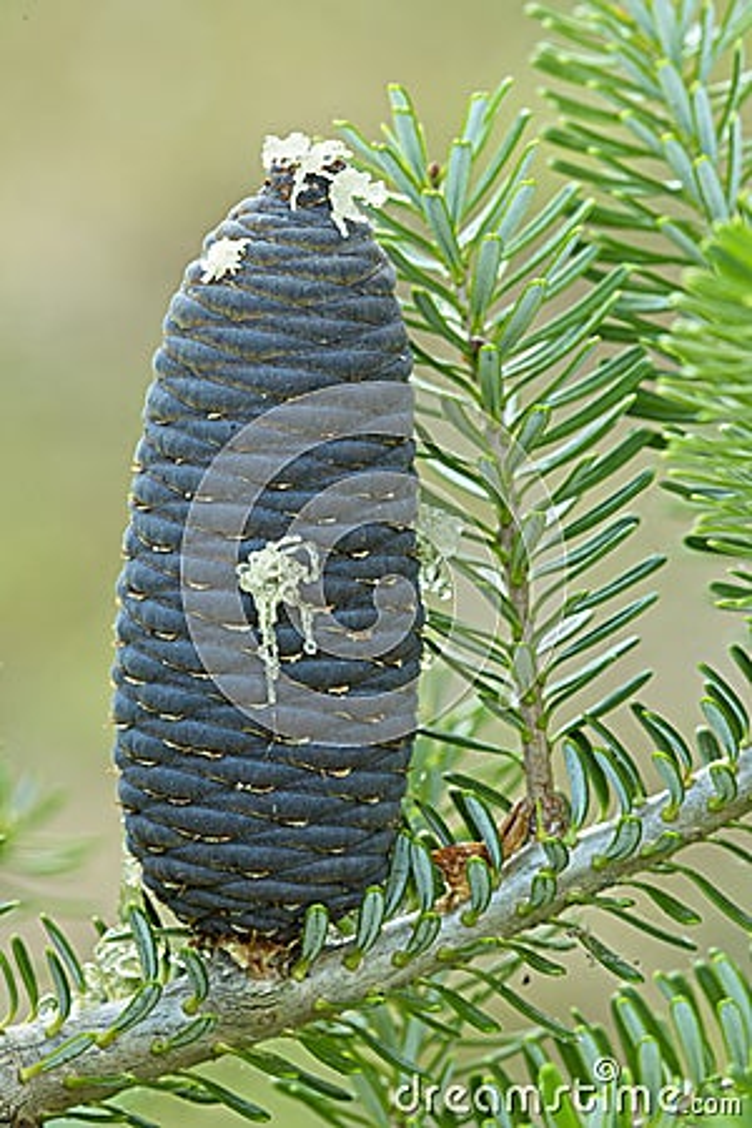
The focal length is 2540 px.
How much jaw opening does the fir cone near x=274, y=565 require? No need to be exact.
Just about 3 cm.

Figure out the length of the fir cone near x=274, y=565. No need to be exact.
Somewhere around 8 cm.

